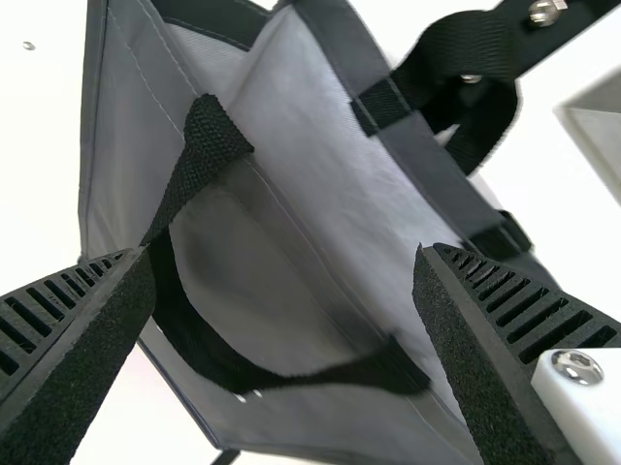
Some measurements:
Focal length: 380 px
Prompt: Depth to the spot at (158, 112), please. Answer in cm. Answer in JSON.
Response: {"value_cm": 17.1}

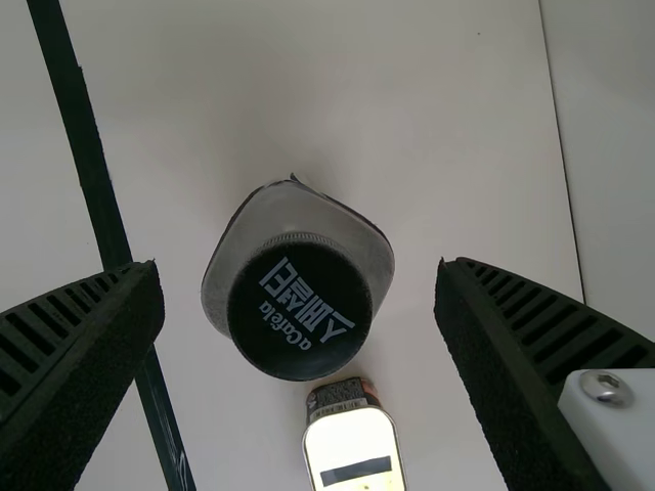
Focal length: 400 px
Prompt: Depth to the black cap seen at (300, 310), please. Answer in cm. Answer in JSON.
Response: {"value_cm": 10.6}

